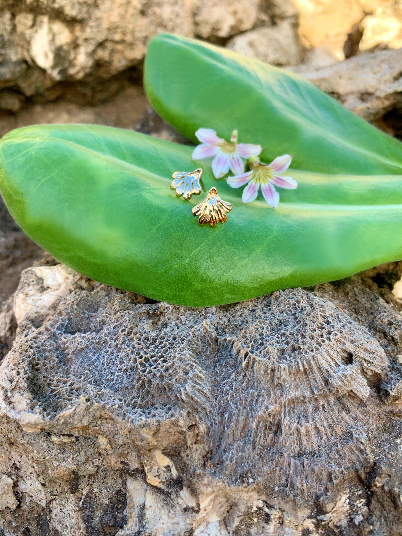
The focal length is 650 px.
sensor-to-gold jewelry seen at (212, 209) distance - 0.18 m.
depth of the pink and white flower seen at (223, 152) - 0.22 m.
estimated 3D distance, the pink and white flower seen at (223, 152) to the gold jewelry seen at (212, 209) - 0.04 m.
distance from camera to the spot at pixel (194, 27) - 0.29 m.
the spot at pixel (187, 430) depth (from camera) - 0.17 m.
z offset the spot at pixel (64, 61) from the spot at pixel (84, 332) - 0.08 m.
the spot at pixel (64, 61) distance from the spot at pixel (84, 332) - 0.14 m.
